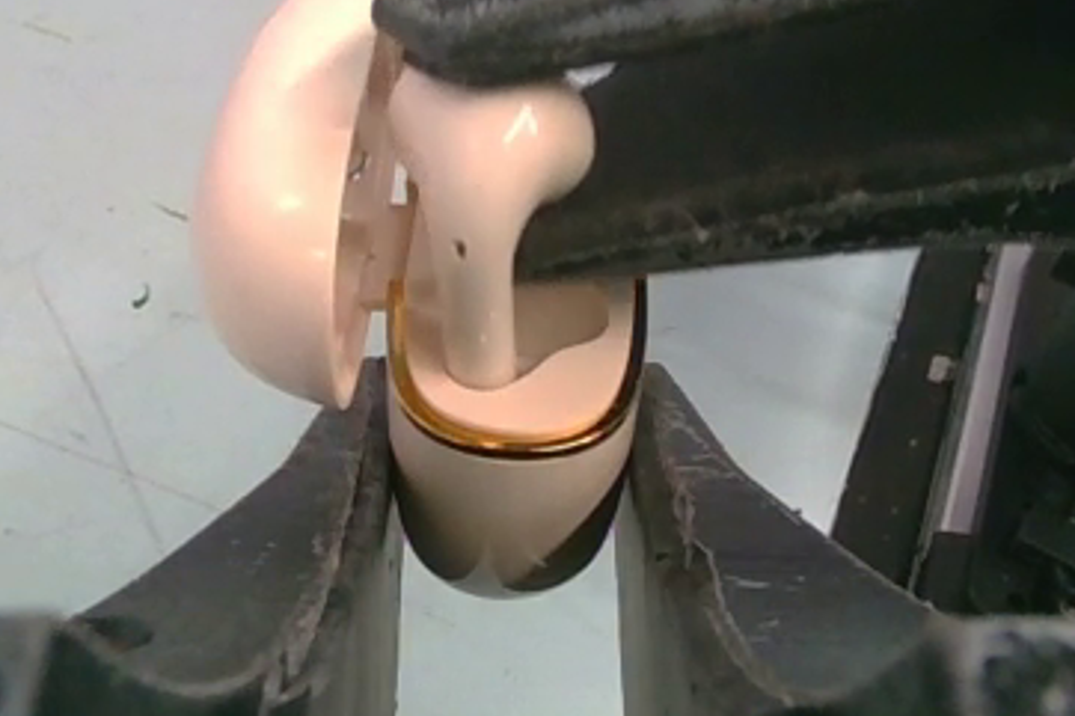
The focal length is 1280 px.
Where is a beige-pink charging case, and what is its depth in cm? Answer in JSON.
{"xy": [313, 248], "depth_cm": 9.7}
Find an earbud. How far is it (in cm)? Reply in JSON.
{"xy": [497, 144], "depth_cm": 9.6}
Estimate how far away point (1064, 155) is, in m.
0.094
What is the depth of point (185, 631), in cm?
7.4
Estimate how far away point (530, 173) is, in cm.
9.8
